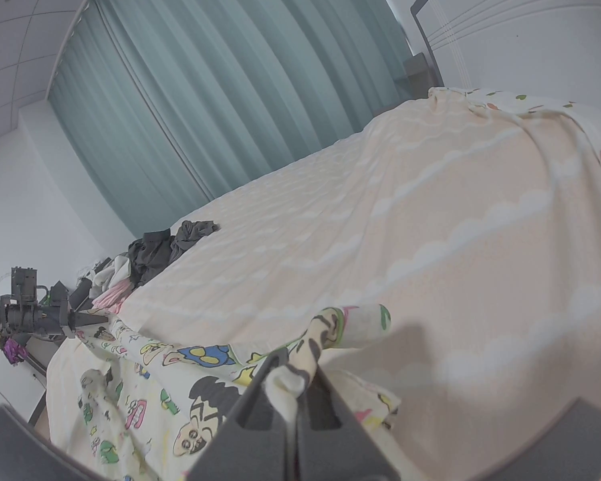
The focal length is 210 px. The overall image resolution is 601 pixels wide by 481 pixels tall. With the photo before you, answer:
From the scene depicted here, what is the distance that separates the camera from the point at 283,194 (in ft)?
2.188

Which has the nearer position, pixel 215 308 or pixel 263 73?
pixel 215 308

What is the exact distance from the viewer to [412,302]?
131mm

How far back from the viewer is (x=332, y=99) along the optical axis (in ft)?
3.580

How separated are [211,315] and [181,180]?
67.68 inches

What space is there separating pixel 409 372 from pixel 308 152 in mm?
1366

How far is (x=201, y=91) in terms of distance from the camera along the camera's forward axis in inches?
44.91

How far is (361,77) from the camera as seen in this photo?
1.040 metres

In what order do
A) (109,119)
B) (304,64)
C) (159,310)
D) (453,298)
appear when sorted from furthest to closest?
(109,119) → (304,64) → (159,310) → (453,298)

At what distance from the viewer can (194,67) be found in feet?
3.406

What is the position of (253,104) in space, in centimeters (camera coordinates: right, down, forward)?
(-29.4, -87.6, 116.9)

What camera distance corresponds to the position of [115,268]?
617 mm

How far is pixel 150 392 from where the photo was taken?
0.182 meters

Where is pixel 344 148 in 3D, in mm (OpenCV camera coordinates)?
(168, -342, 736)

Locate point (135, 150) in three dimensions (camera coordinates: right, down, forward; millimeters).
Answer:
(-1531, -858, 1490)

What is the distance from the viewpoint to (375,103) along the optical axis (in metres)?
1.128

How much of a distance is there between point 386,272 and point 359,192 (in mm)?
179

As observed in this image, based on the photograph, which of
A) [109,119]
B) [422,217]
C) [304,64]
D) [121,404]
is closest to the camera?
[422,217]

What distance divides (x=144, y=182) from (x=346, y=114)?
1935 mm

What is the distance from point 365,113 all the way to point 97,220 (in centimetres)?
305.6

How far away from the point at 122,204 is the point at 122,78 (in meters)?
1.457

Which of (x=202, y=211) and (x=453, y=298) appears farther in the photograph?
(x=202, y=211)

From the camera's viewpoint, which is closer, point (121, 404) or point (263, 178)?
point (121, 404)
